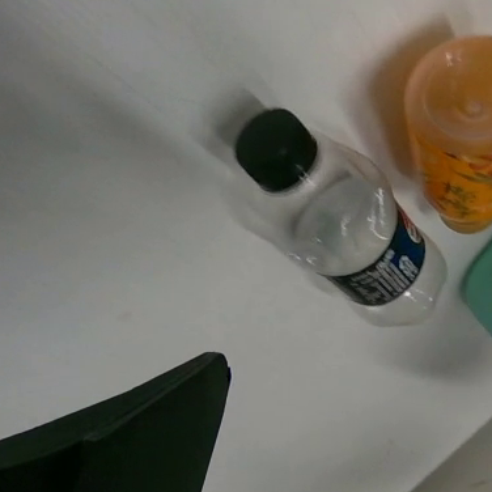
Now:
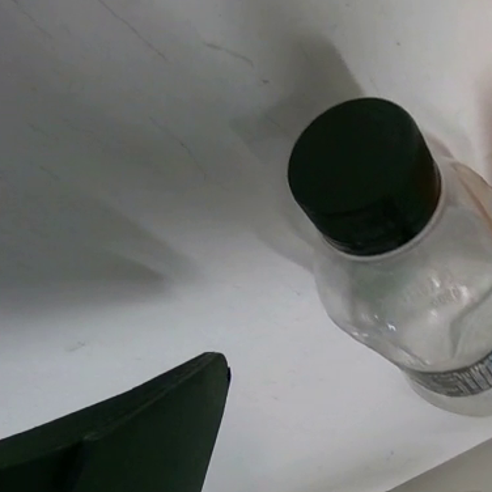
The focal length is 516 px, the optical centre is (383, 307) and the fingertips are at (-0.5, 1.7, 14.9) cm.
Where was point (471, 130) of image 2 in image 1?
[345, 126]
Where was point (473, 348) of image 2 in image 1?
[372, 248]
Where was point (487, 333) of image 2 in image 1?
[378, 236]
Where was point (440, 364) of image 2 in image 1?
[355, 263]
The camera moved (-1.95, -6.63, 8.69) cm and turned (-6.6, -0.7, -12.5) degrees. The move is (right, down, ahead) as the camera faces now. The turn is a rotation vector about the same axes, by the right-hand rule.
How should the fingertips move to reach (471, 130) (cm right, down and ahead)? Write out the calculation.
Same point in image 1: (345, 126)
Lens distortion: small
Without the rotation = (345, 126) rotated by (6.6, 0.7, 12.5) degrees = (398, 53)
Parallax in y = 53 − 130 = -77 px
Pixels from centre = 53 − 307 = -254 px
Depth = (focal length × move down − pixels from centre × move ahead) ÷ parallax = (516 × (-6.63) − (-254) × 8.69) ÷ (-77) = (-3421.08 − (-2207.26)) ÷ (-77) = -1213.82 ÷ (-77) = 15.8 cm
Right of the camera = (x − centre x) × depth ÷ focal length = (471 − 383) × 15.8 ÷ 516 = 2.7 cm
Down from the camera = (y − centre y) × depth ÷ focal length = (130 − 307) × 15.8 ÷ 516 = -5.4 cm
From the fingertips = (right, down, depth) − fingertips = (2.7, -5.4, 15.8) − (-0.5, 1.7, 14.9) = (3.2, -7.1, 0.9) cm
Is that point where the fingertips would close? no
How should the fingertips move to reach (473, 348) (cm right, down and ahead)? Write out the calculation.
Same point in image 1: (372, 248)
Lens distortion: small
Without the rotation = (372, 248) rotated by (6.6, 0.7, 12.5) degrees = (398, 187)
Parallax in y = 187 − 348 = -161 px
Pixels from centre = 187 − 307 = -120 px
Depth = (focal length × move down − pixels from centre × move ahead) ÷ parallax = (516 × (-6.63) − (-120) × 8.69) ÷ (-161) = (-3421.08 − (-1042.8)) ÷ (-161) = -2378.28 ÷ (-161) = 14.8 cm
Right of the camera = (x − centre x) × depth ÷ focal length = (473 − 383) × 14.8 ÷ 516 = 2.6 cm
Down from the camera = (y − centre y) × depth ÷ focal length = (348 − 307) × 14.8 ÷ 516 = 1.2 cm
From the fingertips = (right, down, depth) − fingertips = (2.6, 1.2, 14.8) − (-0.5, 1.7, 14.9) = (3.1, -0.5, -0.1) cm
Is that point where the fingertips would close? maybe
